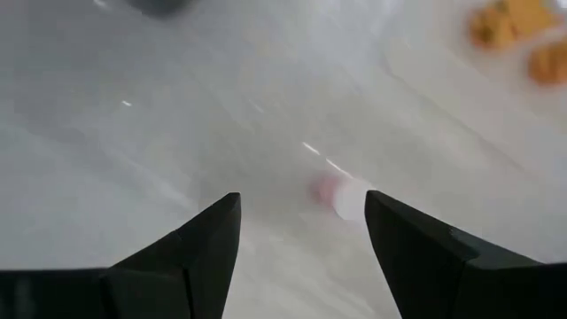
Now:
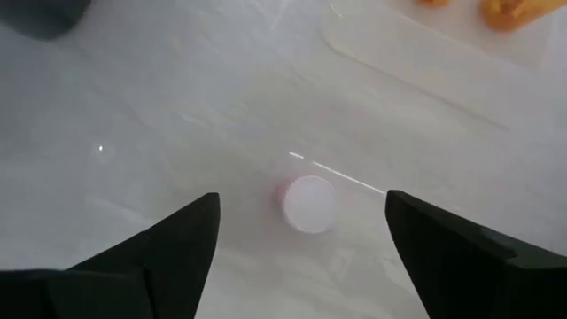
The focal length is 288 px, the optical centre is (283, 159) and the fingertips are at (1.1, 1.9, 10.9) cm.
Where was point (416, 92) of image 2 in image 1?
[456, 125]
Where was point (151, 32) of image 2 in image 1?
[242, 27]
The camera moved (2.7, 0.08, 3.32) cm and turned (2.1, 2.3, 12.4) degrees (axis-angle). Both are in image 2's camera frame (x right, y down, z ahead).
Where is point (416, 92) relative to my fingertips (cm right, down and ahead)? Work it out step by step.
Same point in image 1: (456, 125)
Lens distortion: small
Corrected for the turn = (456, 125) rotated by (-2.1, -2.3, -12.4) degrees = (430, 102)
Shift in x = 430 − 416 = 14 px
Pixels from centre = 430 − 283 = 147 px
Depth = (focal length × move right − pixels from centre × move ahead) ÷ shift = (288 × 2.7 − 147 × 3.32) ÷ 14 = (777.6 − 488.04) ÷ 14 = 289.56 ÷ 14 = 20.7 cm
Right of the camera = (x − centre x) × depth ÷ focal length = (416 − 283) × 20.7 ÷ 288 = 9.6 cm
Down from the camera = (y − centre y) × depth ÷ focal length = (92 − 159) × 20.7 ÷ 288 = -4.8 cm
Offset = (right, down, depth) − fingertips = (9.6, -4.8, 20.7) − (1.1, 1.9, 10.9) = (8.5, -6.7, 9.8) cm
If I closed now, would that point be between the fingertips? no
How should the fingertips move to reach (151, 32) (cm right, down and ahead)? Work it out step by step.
Same point in image 1: (242, 27)
Lens distortion: small
Corrected for the turn = (242, 27) rotated by (-2.1, -2.3, -12.4) degrees = (205, 51)
Shift in x = 205 − 151 = 54 px
Pixels from centre = 205 − 283 = -78 px
Depth = (focal length × move right − pixels from centre × move ahead) ÷ shift = (288 × 2.7 − (-78) × 3.32) ÷ 54 = (777.6 − (-258.96)) ÷ 54 = 1036.56 ÷ 54 = 19.2 cm
Right of the camera ≈ -9.0 cm
Down from the camera ≈ -8.6 cm
Offset = (right, down, depth) − fingertips = (-9.0, -8.6, 19.2) − (1.1, 1.9, 10.9) = (-10.1, -10.5, 8.3) cm
If I closed now, would that point be between the fingertips? no
